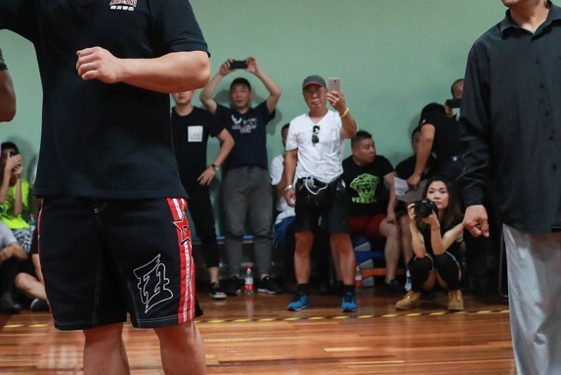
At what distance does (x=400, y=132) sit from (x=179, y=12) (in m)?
6.50

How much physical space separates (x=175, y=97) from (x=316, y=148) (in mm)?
1794

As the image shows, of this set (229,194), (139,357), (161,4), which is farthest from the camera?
(229,194)

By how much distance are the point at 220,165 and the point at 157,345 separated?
331 centimetres

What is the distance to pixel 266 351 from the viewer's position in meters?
4.73

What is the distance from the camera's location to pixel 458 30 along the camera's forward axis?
29.1ft

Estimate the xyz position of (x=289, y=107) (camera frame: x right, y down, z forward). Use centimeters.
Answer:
(9, -78, 857)

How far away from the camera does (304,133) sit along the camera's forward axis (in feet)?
22.1

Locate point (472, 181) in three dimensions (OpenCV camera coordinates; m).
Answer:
(0.67, -0.02, 3.10)

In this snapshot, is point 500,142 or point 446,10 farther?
point 446,10

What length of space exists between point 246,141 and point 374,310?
2271 millimetres

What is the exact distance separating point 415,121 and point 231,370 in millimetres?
5045

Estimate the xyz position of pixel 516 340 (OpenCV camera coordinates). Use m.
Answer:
(0.80, 0.52, 3.01)

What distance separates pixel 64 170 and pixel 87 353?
1.78ft

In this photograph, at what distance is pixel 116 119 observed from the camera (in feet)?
7.75

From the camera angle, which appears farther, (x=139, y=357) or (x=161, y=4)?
(x=139, y=357)

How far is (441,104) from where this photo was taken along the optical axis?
27.8 ft

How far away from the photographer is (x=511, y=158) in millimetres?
3013

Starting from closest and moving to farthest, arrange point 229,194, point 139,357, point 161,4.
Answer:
1. point 161,4
2. point 139,357
3. point 229,194

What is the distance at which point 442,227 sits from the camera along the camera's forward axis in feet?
22.2

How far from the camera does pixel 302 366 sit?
432 centimetres

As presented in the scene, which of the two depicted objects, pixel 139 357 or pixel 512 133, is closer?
pixel 512 133

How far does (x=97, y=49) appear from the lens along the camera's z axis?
219cm
